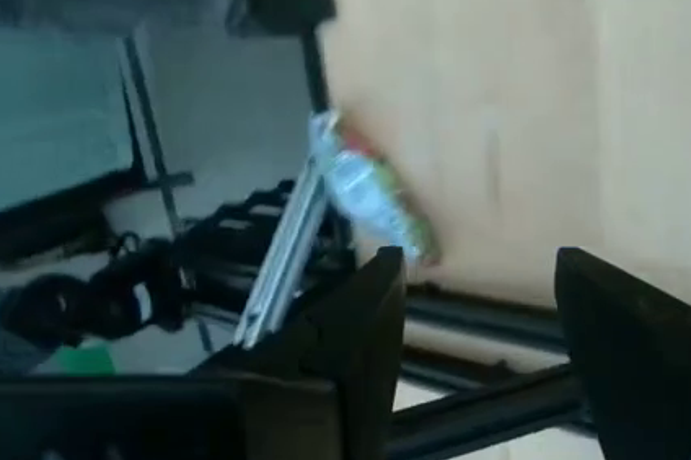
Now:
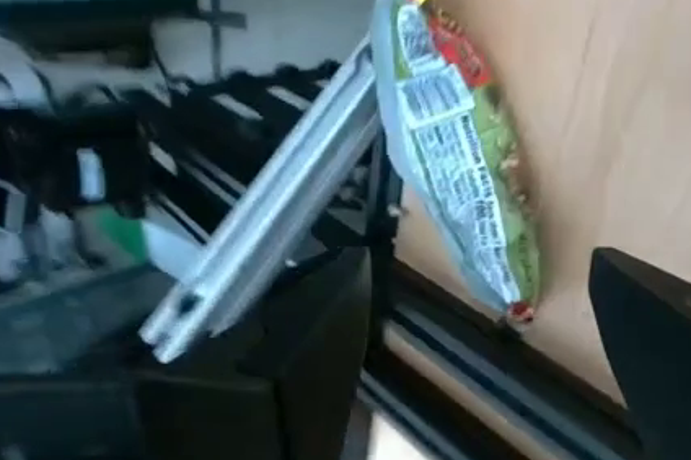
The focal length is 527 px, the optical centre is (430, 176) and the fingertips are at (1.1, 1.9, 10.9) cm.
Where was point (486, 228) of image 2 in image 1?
[396, 226]
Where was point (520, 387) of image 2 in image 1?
[461, 311]
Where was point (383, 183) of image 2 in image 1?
[340, 230]
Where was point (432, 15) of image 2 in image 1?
[340, 131]
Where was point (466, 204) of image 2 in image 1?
[384, 218]
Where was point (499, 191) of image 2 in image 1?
[397, 206]
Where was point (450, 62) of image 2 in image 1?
[356, 150]
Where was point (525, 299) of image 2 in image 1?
[429, 256]
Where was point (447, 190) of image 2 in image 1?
[372, 215]
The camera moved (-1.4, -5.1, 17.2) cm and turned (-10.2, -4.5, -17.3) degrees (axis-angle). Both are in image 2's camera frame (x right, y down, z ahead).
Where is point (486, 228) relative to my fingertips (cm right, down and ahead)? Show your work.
Same point in image 1: (396, 226)
Lens distortion: small
Corrected for the turn = (396, 226) rotated by (10.2, 4.5, 17.3) degrees = (438, 127)
Shift in y = 127 - 228 = -101 px
Pixels from centre = 127 - 176 = -49 px
Depth = (focal length × move down - pixels from centre × move ahead) / shift = (527 × (-5.1) - (-49) × 17.2) / (-101) = (-2687.7 - (-842.8)) / (-101) = -1844.9 / (-101) = 18.3 cm
Right of the camera = (x - centre x) × depth / focal length = (486 - 430) × 18.3 / 527 = 1.9 cm
Down from the camera = (y - centre y) × depth / focal length = (228 - 176) × 18.3 / 527 = 1.8 cm
Offset = (right, down, depth) - fingertips = (1.9, 1.8, 18.3) - (1.1, 1.9, 10.9) = (0.8, -0.1, 7.4) cm
Between the fingers? no
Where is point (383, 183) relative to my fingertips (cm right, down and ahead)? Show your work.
Same point in image 1: (340, 230)
Lens distortion: small
Corrected for the turn = (340, 230) rotated by (10.2, 4.5, 17.3) degrees = (384, 114)
Shift in y = 114 - 183 = -69 px
Pixels from centre = 114 - 176 = -62 px
Depth = (focal length × move down - pixels from centre × move ahead) / shift = (527 × (-5.1) - (-62) × 17.2) / (-69) = (-2687.7 - (-1066.4)) / (-69) = -1621.3 / (-69) = 23.5 cm
Right of the camera = (x - centre x) × depth / focal length = (383 - 430) × 23.5 / 527 = -2.1 cm
Down from the camera = (y - centre y) × depth / focal length = (183 - 176) × 23.5 / 527 = 0.3 cm
Offset = (right, down, depth) - fingertips = (-2.1, 0.3, 23.5) - (1.1, 1.9, 10.9) = (-3.2, -1.6, 12.6) cm
Between the fingers? no
